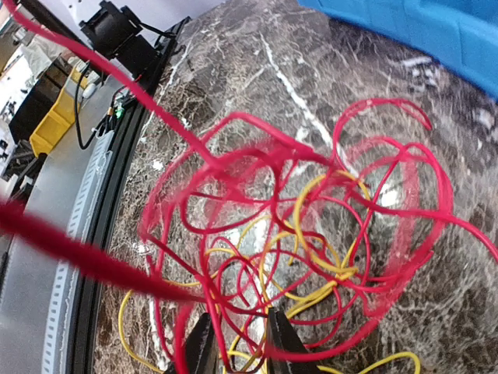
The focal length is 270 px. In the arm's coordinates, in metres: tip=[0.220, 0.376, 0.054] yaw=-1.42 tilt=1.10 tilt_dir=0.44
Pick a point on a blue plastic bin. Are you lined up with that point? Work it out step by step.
Blue plastic bin: at (438, 29)
Spot straight below the gripper: (284, 327)
Offset right in the picture: about 0.133 m
Offset up in the picture: about 0.129 m
Picture right, in the arm's axes = (cos(yaw), sin(yaw)) = (cos(-1.42), sin(-1.42)) = (0.150, -0.989)
Picture up, in the arm's axes = (-sin(yaw), cos(yaw)) = (0.989, 0.150)
Move = offset right * picture right + offset up * picture up = 0.133 * (0.150, -0.989) + 0.129 * (0.989, 0.150) = (0.148, -0.112) m
Target = tip + move = (0.220, 0.376) + (0.148, -0.112) = (0.368, 0.264) m
Distance to move = sqrt(0.148^2 + (-0.112)^2) = 0.186 m
Lined up (within 0.02 m)? 0.186 >= 0.02, so no
